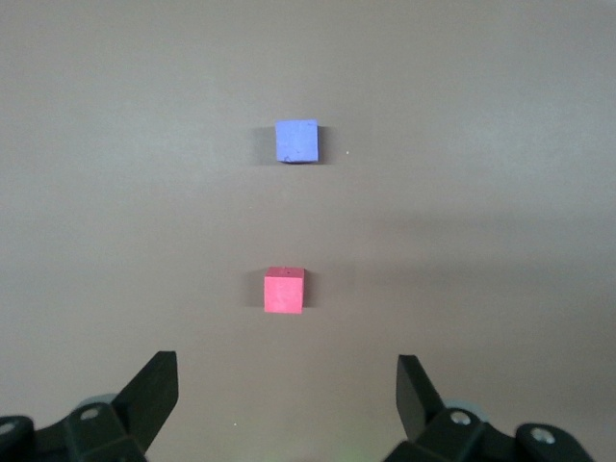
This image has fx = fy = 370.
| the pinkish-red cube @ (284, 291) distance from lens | 0.590 m |
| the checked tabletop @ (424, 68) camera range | no checked tabletop visible |
